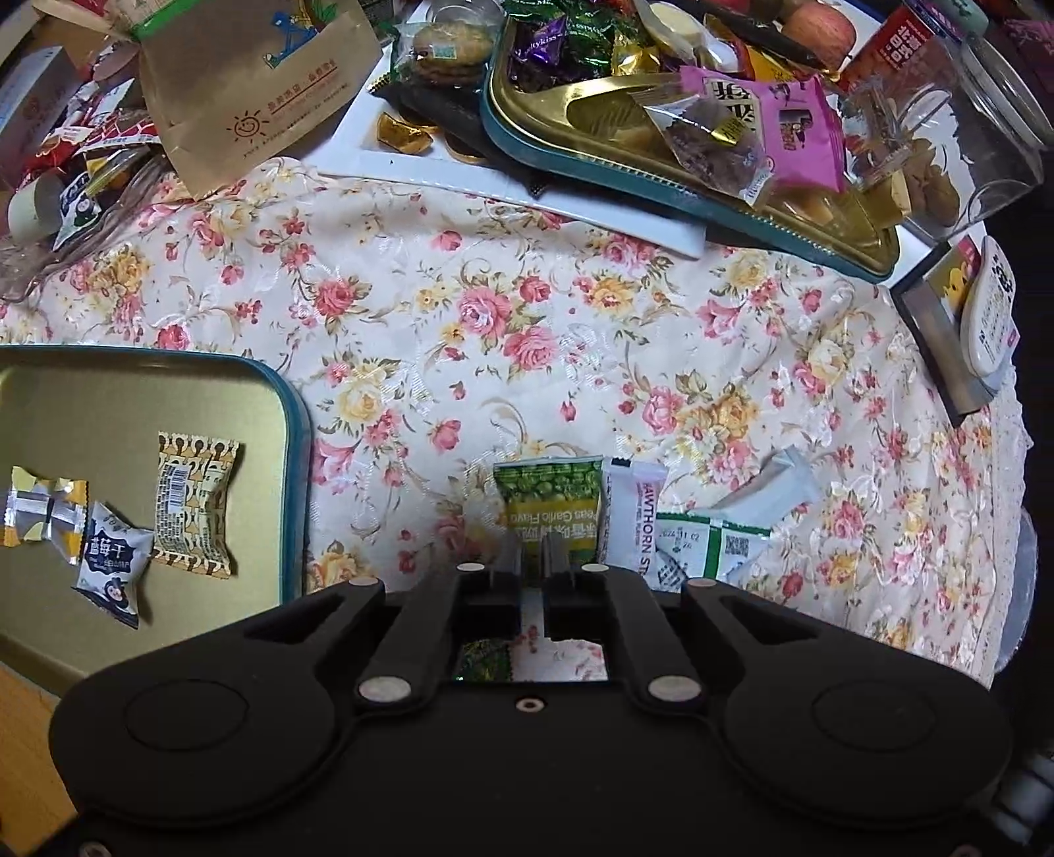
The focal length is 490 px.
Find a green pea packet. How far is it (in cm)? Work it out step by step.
Position in the image: (551, 495)
Endpoints: (505, 523), (598, 519)
Apparent size = √((598 − 505)² + (523 − 519)²) = 93 px
Actual size ≈ 4.3 cm
Distance from the camera = focal length × actual size / apparent size = 490 × 4.3 / 93 = 22.7 cm
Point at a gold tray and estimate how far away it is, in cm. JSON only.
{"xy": [594, 120], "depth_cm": 21.0}
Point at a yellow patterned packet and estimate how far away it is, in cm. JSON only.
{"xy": [195, 465], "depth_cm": 19.9}
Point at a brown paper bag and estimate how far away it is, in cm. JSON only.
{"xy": [232, 90], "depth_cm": 18.3}
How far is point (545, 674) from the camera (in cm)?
22.1
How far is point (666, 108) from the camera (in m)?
0.19
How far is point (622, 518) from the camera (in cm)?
22.4
